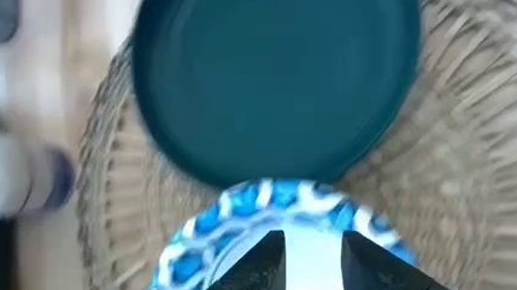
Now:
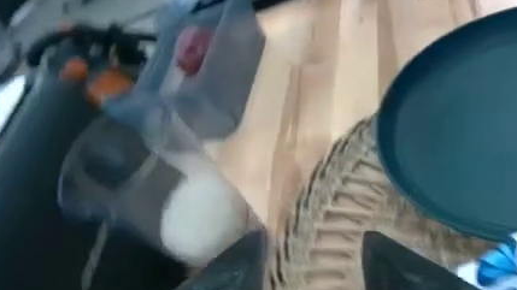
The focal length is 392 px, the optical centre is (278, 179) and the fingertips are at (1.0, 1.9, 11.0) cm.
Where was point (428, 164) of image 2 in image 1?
[185, 102]
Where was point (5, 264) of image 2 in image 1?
out of view
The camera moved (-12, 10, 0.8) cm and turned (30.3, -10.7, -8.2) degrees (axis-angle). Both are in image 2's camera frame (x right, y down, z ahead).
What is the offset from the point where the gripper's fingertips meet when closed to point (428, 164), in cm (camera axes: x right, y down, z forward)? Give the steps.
Same point in image 1: (185, 102)
Lens distortion: small
With the camera's turn undone = (185, 102) rotated by (-30.3, 10.7, 8.2) degrees = (256, 307)
Disparity in x = 256 - 428 = -172 px
Pixels from centre = 256 - 278 = -22 px
Depth = (focal length * move right - pixels from centre * move ahead) / disparity = (392 * (-12) - (-22) * 0.8) / (-172) = (-4704 - (-17.6)) / (-172) = -4686.4 / (-172) = 27.2 cm
Right of the camera = (x - centre x) * depth / focal length = (428 - 278) * 27.2 / 392 = 10.4 cm
Down from the camera = (y - centre y) * depth / focal length = (164 - 179) * 27.2 / 392 = -1.0 cm
From the fingertips = (right, down, depth) - fingertips = (10.4, -1.0, 27.2) - (1.0, 1.9, 11.0) = (9.4, -2.9, 16.2) cm
Between the fingers? no
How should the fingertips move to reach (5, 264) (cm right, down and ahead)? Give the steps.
Same point in image 1: out of view, so can't triangulate
Depth: about 20.9 cm
Right of the camera: about -14.8 cm
Down from the camera: about 4.6 cm
From the fingertips = (right, down, depth) - fingertips = (-14.8, 4.6, 20.9) - (1.0, 1.9, 11.0) = (-15.8, 2.7, 9.9) cm
Between the fingers? no
